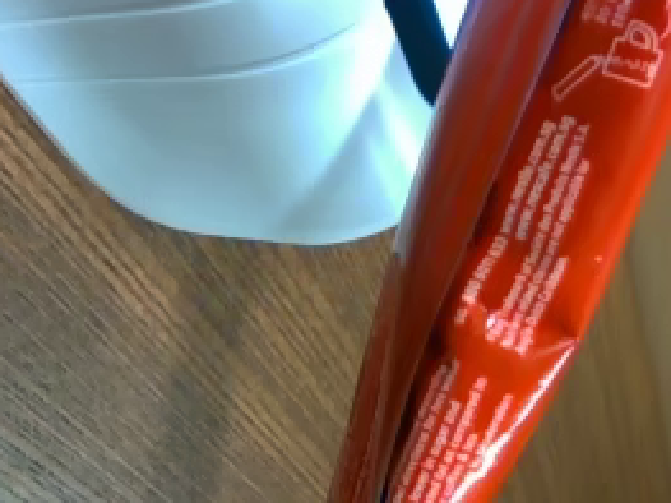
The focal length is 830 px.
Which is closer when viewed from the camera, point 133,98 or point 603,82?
point 603,82

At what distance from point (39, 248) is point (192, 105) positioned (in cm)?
5.1

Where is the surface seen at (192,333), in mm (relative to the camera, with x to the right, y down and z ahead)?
(-30, 18, 178)

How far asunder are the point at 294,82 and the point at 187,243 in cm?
7.3

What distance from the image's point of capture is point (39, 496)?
0.519 ft

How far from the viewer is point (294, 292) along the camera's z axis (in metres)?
0.200

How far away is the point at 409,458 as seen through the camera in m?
0.077

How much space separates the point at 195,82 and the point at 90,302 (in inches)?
2.52

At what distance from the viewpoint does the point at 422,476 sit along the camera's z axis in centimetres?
7.7

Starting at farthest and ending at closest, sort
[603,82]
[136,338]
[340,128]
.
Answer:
1. [136,338]
2. [340,128]
3. [603,82]

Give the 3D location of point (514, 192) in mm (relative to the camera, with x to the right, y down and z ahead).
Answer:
(15, -5, 70)

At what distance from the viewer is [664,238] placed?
1.133 feet

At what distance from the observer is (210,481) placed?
193 millimetres

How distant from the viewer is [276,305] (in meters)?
0.196

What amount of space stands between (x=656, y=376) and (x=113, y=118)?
0.387 m

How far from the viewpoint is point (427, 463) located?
0.252ft

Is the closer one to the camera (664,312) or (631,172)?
(631,172)

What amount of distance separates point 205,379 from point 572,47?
5.29 inches

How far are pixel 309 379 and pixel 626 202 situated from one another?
5.92 inches

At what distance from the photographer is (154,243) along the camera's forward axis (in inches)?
6.51

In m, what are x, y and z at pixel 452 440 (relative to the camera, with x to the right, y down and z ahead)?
(0.011, 0.018, 0.076)

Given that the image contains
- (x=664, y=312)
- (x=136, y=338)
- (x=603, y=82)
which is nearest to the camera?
(x=603, y=82)

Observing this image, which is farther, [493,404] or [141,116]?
[141,116]
